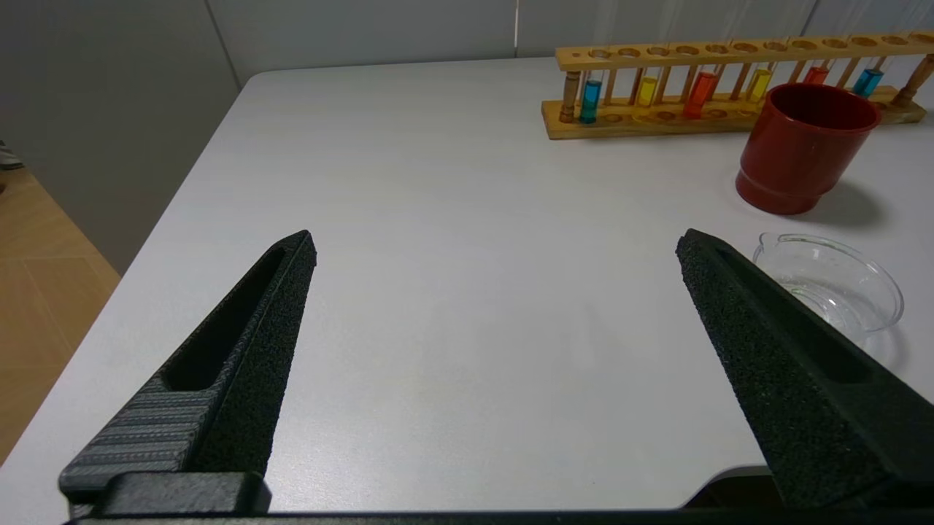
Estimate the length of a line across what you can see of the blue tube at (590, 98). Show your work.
Physical size: about 4.5 cm
Opposite edges: (586, 123), (594, 79)
Size in the image = sqrt((594 - 586)^2 + (123 - 79)^2) = 45 px
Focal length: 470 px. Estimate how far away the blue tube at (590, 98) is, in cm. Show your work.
Depth = focal length * physical size / size in the image = 470 * 4.5 / 45 = 47.0 cm
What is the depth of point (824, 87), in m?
0.40
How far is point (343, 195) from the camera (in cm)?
45.7
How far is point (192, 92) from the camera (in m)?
0.70
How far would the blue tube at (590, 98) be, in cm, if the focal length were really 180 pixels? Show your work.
Depth = focal length * physical size / size in the image = 180 * 4.5 / 45 = 18.0 cm
